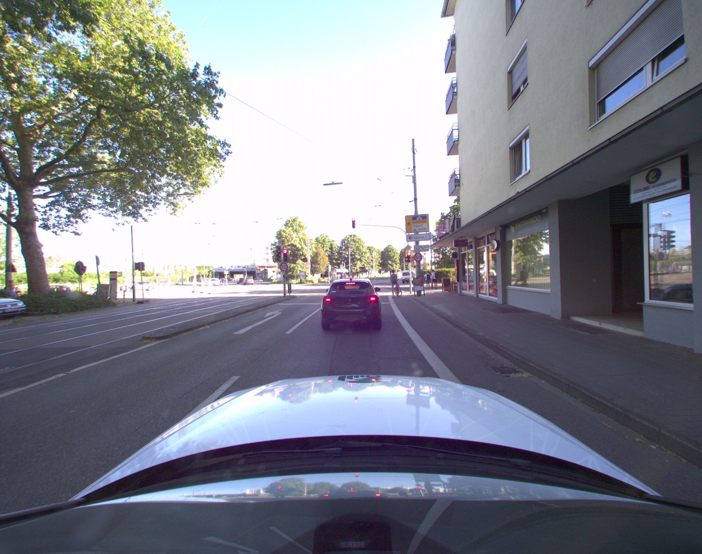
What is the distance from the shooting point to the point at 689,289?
4.05m

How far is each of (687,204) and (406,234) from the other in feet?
45.1

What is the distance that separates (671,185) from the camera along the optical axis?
4281 millimetres

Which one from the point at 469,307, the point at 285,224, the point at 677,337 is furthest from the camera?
the point at 285,224

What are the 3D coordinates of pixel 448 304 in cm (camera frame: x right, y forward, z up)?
(401, 1132, -126)

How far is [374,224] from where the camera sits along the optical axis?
20.8 meters

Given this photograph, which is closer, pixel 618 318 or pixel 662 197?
pixel 662 197

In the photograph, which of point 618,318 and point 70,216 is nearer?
point 618,318

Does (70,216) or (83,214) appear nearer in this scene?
(83,214)

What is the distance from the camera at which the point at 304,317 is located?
975 cm

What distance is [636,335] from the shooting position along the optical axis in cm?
505

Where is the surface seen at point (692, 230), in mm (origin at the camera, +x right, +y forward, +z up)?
(5138, 4005, 681)

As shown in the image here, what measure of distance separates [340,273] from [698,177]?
60.4 metres

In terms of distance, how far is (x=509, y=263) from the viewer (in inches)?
415

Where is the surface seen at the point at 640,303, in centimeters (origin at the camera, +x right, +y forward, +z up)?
(534, 492, -51)

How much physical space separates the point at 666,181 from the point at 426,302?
9217 mm

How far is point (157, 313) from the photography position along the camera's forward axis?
462 inches

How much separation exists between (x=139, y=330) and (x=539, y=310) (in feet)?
39.7

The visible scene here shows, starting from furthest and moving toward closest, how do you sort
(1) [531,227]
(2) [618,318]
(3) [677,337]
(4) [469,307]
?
(4) [469,307]
(1) [531,227]
(2) [618,318]
(3) [677,337]

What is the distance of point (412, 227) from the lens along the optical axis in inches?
690

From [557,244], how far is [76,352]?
11528 mm

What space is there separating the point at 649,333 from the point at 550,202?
3.92m

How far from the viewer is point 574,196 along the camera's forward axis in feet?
22.1
